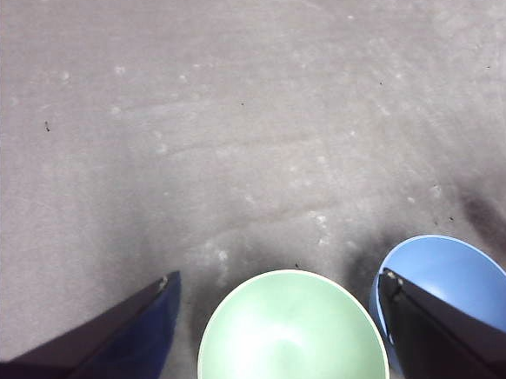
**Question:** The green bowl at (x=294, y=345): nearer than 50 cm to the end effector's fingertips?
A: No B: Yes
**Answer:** B

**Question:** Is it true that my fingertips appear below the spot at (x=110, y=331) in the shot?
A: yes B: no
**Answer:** B

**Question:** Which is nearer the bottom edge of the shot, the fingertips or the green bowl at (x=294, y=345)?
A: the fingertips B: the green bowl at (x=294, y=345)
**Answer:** B

